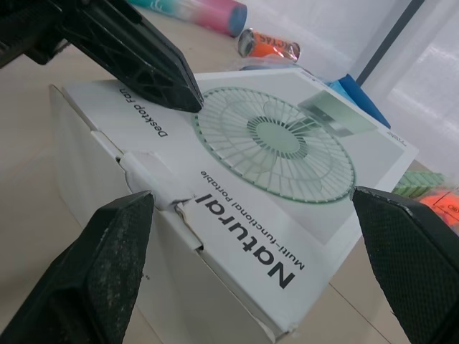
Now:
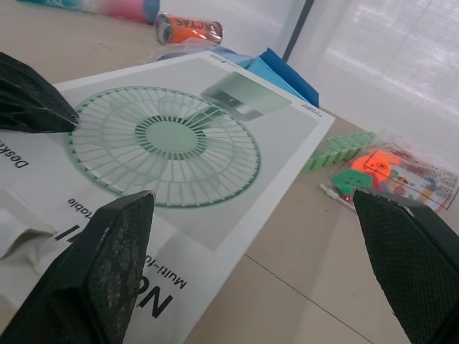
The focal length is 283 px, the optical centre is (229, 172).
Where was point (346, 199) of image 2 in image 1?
hidden
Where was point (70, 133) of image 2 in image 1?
[196, 116]
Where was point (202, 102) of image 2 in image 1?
[300, 113]
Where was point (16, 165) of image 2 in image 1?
[159, 134]
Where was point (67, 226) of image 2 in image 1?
[202, 193]
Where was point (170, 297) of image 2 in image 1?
[292, 274]
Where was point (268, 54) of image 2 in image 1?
[347, 79]
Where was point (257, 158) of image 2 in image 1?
[352, 171]
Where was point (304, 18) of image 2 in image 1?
[383, 52]
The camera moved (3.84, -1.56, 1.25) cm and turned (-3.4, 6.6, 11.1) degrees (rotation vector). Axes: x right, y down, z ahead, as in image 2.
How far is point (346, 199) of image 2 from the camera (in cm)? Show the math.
Same point in image 1: hidden, so can't triangulate
Depth ~ 30.0 cm
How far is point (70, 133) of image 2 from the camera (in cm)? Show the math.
Same point in image 1: (196, 116)
Lens distortion: small
With the camera's turn undone = (196, 116) rotated by (3.4, -6.6, -11.1) degrees = (150, 108)
Shift in x = 150 - 70 = 80 px
Pixels from centre = 150 - 229 = -79 px
Depth = (focal length * move right - pixels from centre * move ahead) / shift = (283 * 3.84 - (-79) * 1.25) / 80 = (1086.72 - (-98.75)) / 80 = 1185.47 / 80 = 14.8 cm
